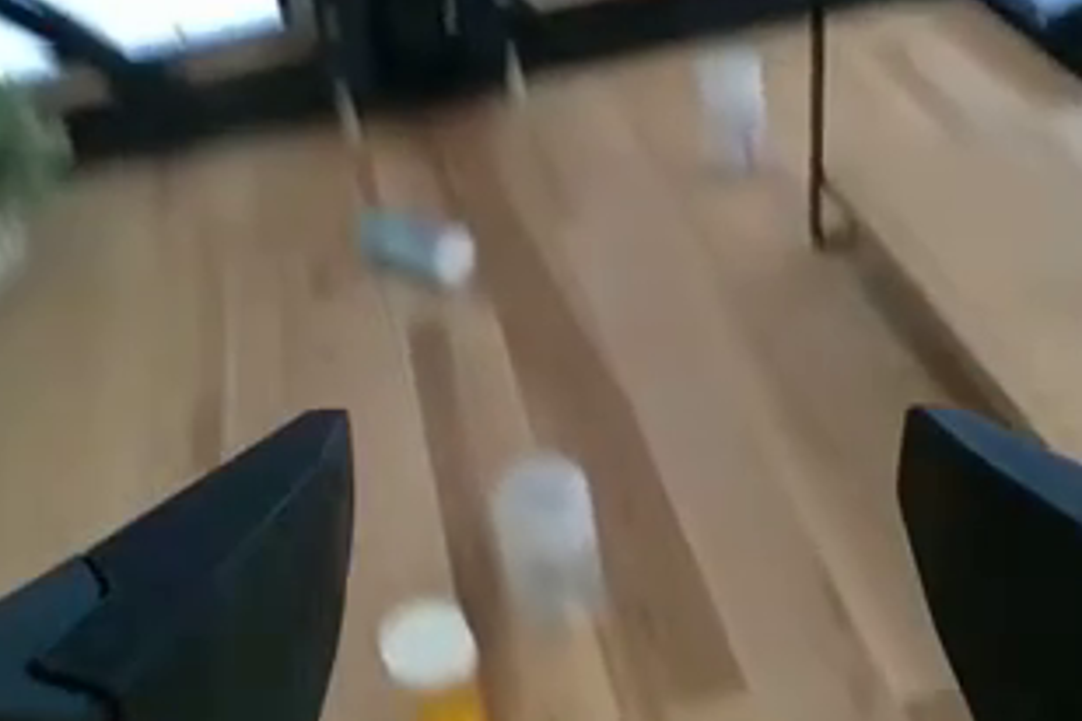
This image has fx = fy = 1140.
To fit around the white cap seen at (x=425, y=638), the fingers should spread 2.6 centimeters.
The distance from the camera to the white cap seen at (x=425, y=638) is 33.0 centimeters.
